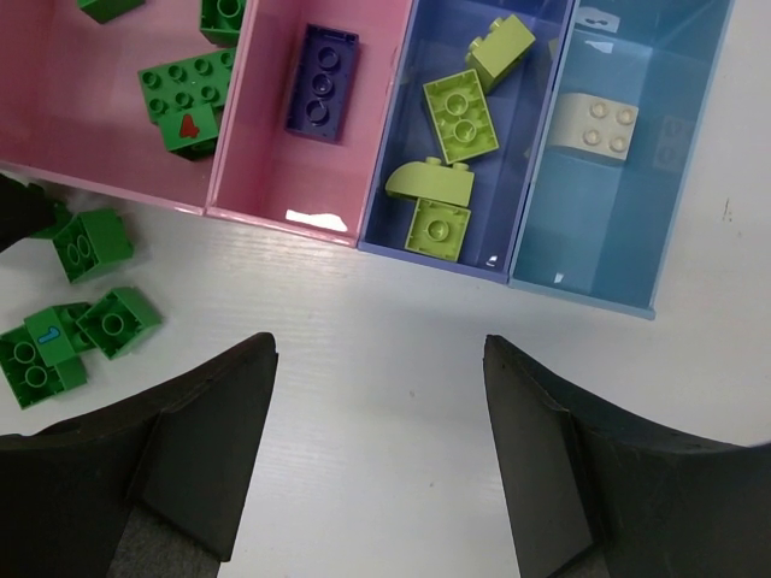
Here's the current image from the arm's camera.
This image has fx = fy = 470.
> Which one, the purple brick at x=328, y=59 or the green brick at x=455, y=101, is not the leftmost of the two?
The green brick
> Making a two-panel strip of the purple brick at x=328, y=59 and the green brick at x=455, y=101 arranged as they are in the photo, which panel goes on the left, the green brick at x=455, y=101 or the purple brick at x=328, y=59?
The purple brick
